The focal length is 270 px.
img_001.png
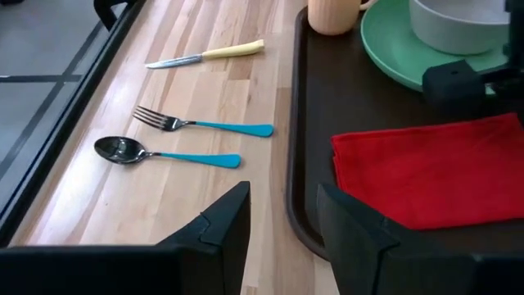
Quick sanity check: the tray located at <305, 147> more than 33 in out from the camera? No
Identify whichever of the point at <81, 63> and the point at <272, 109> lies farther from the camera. point at <81, 63>
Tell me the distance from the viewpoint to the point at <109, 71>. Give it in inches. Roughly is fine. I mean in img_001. 19
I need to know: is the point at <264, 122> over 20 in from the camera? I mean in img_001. No
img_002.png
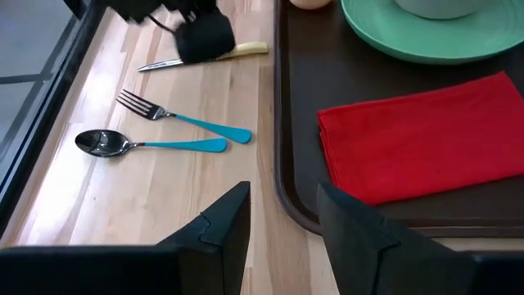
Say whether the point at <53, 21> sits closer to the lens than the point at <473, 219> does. No
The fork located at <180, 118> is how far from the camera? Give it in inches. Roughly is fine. 14
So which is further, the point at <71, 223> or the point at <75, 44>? point at <75, 44>
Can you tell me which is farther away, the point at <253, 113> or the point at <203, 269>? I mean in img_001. point at <253, 113>
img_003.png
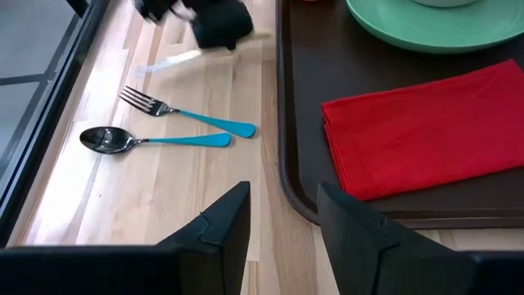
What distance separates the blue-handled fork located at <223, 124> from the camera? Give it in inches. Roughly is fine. 14
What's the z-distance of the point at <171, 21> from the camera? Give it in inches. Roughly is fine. 19
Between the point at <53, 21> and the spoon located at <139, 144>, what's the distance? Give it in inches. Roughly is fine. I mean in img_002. 100
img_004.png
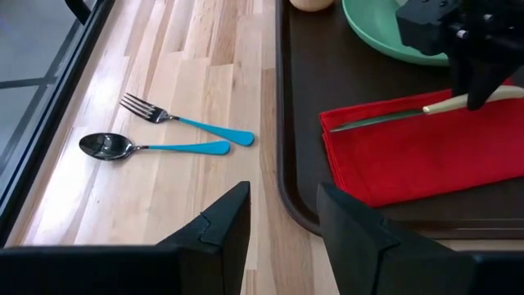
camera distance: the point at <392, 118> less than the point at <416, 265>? No
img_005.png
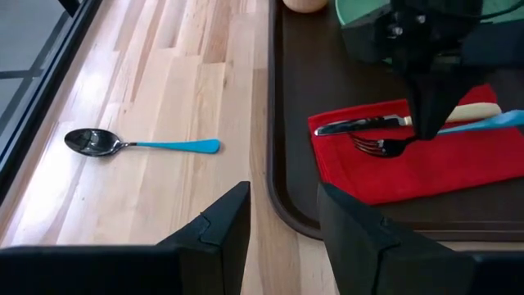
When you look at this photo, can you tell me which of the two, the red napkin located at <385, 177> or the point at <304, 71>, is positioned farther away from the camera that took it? point at <304, 71>
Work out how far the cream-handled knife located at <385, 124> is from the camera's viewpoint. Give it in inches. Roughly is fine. 12
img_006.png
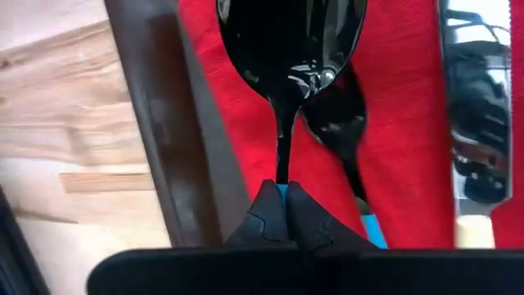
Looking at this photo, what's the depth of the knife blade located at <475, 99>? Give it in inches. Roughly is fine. 3
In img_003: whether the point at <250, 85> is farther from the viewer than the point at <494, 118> Yes
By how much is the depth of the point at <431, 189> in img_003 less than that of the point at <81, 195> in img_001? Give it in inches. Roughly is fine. 3
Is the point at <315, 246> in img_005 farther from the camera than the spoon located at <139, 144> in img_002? No
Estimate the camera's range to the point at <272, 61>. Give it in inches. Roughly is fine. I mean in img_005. 15
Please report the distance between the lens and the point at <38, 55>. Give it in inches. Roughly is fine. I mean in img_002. 75
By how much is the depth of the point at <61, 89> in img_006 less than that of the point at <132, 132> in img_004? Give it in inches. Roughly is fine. 8
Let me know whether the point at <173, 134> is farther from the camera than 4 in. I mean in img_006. Yes
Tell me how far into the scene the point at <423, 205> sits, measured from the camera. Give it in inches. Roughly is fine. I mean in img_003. 10
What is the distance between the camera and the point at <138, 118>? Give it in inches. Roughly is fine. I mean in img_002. 15
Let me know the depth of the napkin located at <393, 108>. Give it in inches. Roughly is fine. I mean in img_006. 4
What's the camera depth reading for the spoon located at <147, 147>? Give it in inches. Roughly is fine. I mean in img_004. 14
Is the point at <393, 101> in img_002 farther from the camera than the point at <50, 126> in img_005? No
